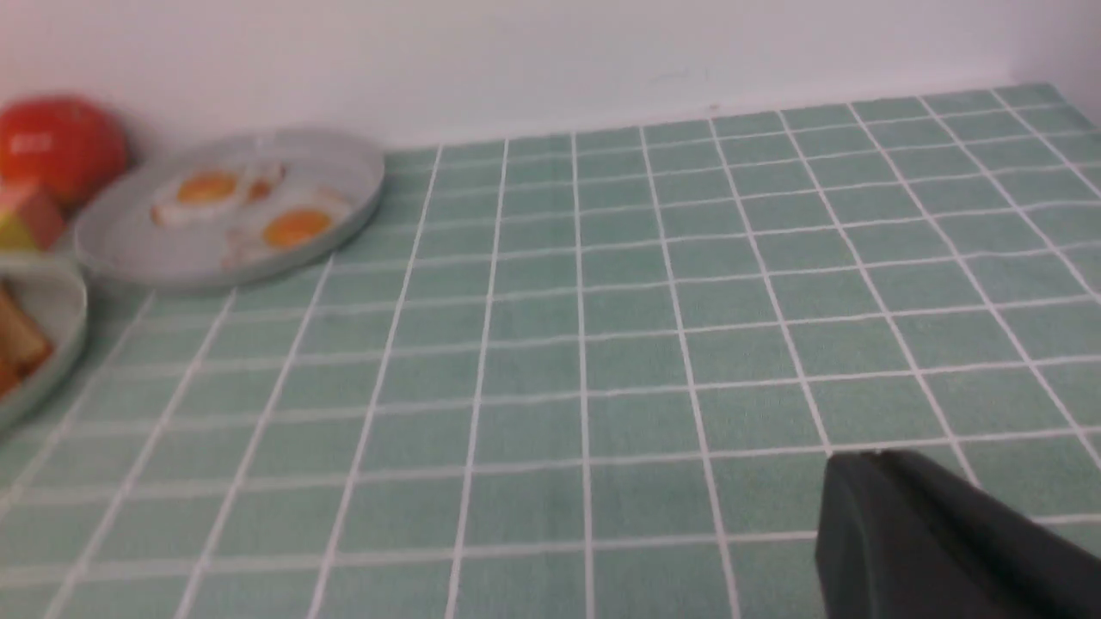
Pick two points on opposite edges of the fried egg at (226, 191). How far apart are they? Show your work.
True span ≈ 8.2 cm
Edge pixels: (154, 205), (279, 181)
Span in the image = √((279 − 154)² + (205 − 181)²) = 127 px
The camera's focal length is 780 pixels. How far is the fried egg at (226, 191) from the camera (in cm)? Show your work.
Distance from the camera = focal length × true span / span in the image = 780 × 8.2 / 127 = 50.4 cm
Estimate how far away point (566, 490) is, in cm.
30.8
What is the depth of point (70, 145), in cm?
50.4
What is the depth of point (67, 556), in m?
0.304
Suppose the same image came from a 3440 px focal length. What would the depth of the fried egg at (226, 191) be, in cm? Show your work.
Distance from the camera = focal length × true span / span in the image = 3440 × 8.2 / 127 = 222.1 cm
